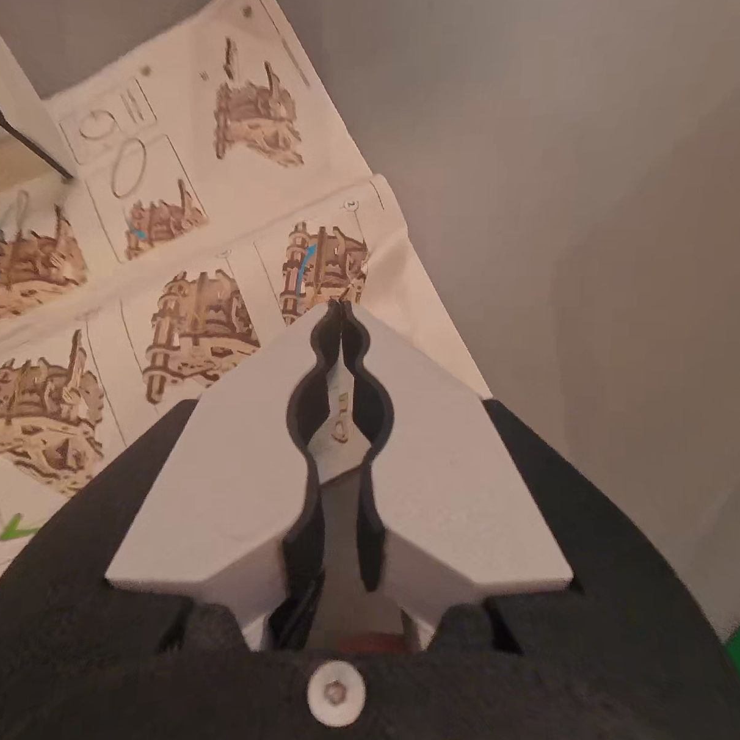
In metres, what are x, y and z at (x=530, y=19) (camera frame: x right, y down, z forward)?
(0.062, -0.138, 0.192)

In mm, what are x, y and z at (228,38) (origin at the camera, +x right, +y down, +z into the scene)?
(-57, -131, 185)

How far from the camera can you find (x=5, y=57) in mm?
139

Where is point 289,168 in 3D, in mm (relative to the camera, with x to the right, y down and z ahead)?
(-30, -73, 173)

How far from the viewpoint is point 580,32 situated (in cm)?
19.2

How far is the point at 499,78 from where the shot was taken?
18.7cm

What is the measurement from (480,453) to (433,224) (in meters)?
0.113

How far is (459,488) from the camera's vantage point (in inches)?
3.08

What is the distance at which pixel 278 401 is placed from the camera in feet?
0.306

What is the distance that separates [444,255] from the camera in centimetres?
17.5

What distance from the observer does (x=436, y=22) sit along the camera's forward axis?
0.191 meters

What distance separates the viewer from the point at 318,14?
18.9cm

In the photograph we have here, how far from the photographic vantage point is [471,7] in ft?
0.631
